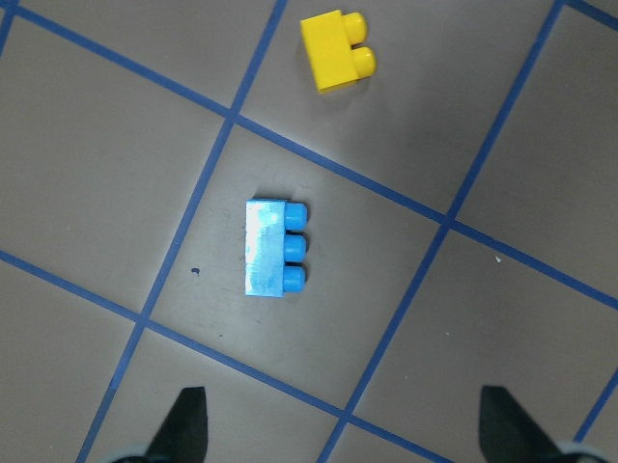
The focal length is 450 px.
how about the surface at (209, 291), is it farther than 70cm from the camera no
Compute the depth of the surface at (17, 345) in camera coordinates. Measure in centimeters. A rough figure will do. 48cm
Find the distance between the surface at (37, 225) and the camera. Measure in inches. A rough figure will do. 18in
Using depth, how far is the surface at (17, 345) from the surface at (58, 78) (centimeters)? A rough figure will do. 29cm
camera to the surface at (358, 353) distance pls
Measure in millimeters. 476mm
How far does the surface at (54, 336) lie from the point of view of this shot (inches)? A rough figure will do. 19in
